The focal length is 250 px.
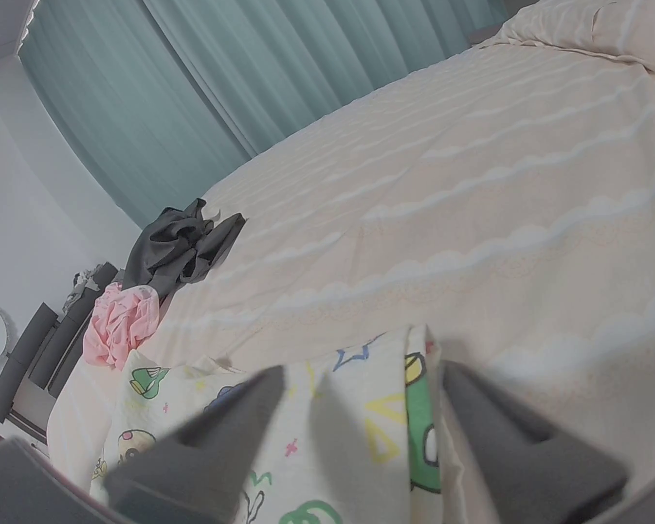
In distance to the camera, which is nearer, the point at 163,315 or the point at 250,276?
the point at 250,276

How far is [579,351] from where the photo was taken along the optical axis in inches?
2.93

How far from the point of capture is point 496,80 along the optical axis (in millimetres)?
313

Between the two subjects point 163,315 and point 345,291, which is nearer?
point 345,291

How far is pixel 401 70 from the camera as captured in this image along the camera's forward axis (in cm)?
102.0

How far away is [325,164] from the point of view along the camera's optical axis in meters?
0.449

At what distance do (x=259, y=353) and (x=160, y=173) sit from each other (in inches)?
81.75

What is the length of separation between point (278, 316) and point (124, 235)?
8.401ft

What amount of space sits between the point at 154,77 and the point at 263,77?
2.506 feet

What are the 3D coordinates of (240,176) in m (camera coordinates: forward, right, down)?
(1.027, -0.381, -0.360)

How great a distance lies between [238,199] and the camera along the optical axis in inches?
26.29

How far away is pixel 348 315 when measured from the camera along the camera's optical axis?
0.561ft

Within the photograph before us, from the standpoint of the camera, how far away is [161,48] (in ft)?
3.452

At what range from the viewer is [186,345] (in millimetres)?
273

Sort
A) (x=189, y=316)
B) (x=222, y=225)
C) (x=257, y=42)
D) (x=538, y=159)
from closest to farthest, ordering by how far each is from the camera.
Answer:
(x=538, y=159) → (x=189, y=316) → (x=222, y=225) → (x=257, y=42)

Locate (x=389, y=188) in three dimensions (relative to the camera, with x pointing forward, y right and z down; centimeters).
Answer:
(25.5, 6.5, -7.8)

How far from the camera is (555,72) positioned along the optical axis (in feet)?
0.728

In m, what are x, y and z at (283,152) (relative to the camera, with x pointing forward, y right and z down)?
(0.859, -0.163, -0.392)

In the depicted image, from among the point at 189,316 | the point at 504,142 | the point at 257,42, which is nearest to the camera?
the point at 504,142

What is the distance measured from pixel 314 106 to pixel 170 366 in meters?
1.377

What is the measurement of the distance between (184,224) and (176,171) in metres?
1.587

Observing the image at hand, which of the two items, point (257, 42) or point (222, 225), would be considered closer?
point (222, 225)

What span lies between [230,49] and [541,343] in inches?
65.01
